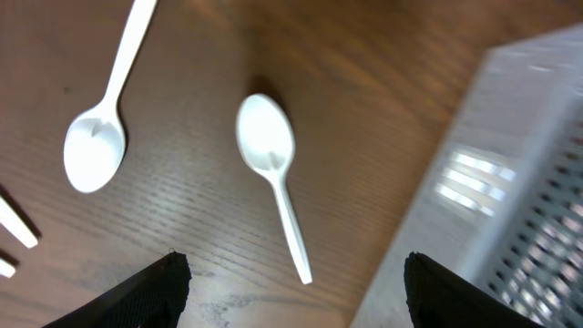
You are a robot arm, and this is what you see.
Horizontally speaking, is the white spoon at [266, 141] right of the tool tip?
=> No.
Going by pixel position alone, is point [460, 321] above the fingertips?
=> No.
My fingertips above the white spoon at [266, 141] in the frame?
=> No.
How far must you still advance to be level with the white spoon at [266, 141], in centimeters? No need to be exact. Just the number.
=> 13
